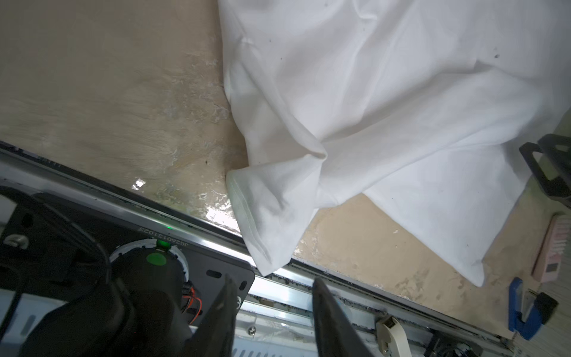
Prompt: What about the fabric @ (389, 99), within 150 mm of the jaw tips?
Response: no

